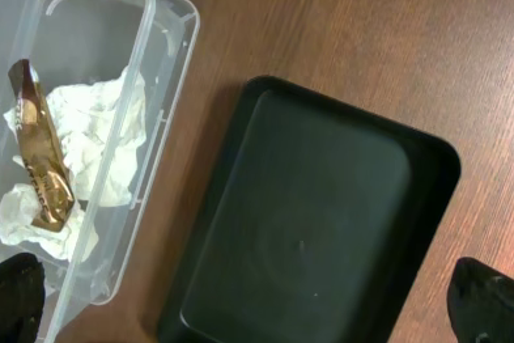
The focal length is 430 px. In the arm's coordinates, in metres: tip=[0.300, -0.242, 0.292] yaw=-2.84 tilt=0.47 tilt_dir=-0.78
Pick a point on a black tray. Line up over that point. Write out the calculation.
Black tray: pixel (332, 183)
Where the gripper would land: (321, 156)
Error right in the picture ≈ 0.010 m
Error up in the picture ≈ -0.025 m
Picture right, in the arm's axes = (cos(yaw), sin(yaw)) = (cos(-2.84), sin(-2.84)) = (-0.955, -0.297)
Picture up, in the arm's axes = (-sin(yaw), cos(yaw)) = (0.297, -0.955)
Move = error right × picture right + error up × picture up = 0.010 × (-0.955, -0.297) + (-0.025) × (0.297, -0.955) = (-0.017, 0.021) m
Goal = tip + move = (0.300, -0.242) + (-0.017, 0.021) = (0.283, -0.221) m
Length of the move = √((-0.017)² + 0.021²) = 0.027 m
Already lined up (within 0.02 m)? 0.027 ≥ 0.02, so no
